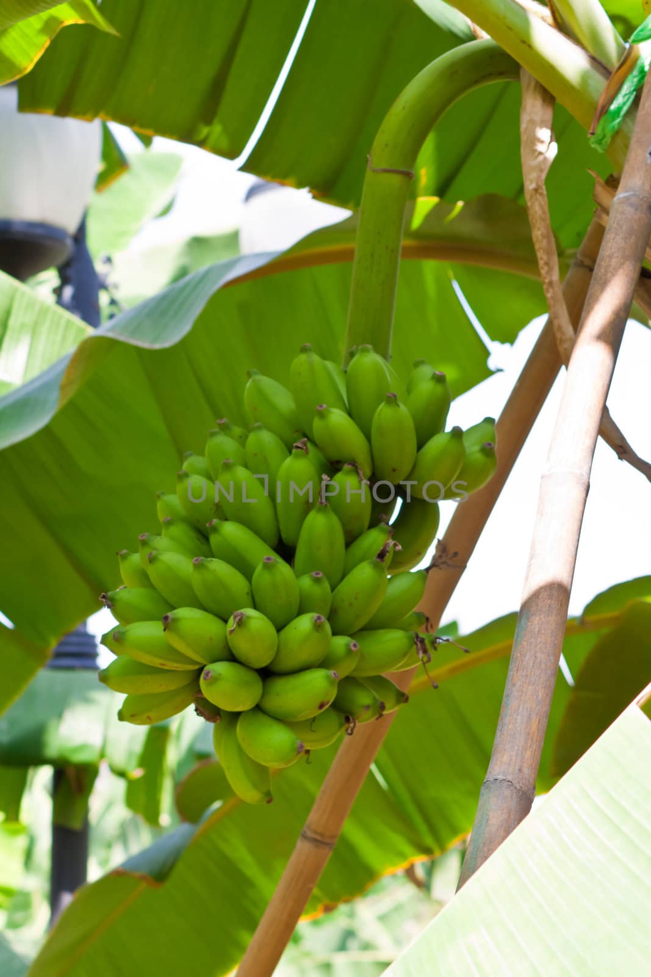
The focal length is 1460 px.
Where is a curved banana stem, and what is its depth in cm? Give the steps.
Pixel: (399, 181)
Edge pixels: (343, 359), (460, 46)
Size in the image = √((460 − 343)² + (359 − 46)²) = 334 px
True size ≈ 29.7 cm
Depth = focal length × true size ÷ size in the image = 1460 × 29.7 ÷ 334 = 129.8 cm
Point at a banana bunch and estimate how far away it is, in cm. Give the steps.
Pixel: (294, 563)
Edge pixels: (201, 715), (416, 364)
Size in the image = √((416 − 201)² + (715 − 364)²) = 412 px
True size ≈ 35.5 cm
Depth = focal length × true size ÷ size in the image = 1460 × 35.5 ÷ 412 = 125.8 cm
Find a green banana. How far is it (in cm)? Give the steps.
Pixel: (296, 491)
Edge pixels: (288, 545), (304, 438)
Size in the image = √((304 − 288)² + (545 − 438)²) = 108 px
True size ≈ 9.4 cm
Depth = focal length × true size ÷ size in the image = 1460 × 9.4 ÷ 108 = 127.1 cm
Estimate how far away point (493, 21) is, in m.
1.261
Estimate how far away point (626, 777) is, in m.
0.857
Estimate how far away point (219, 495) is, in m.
1.277
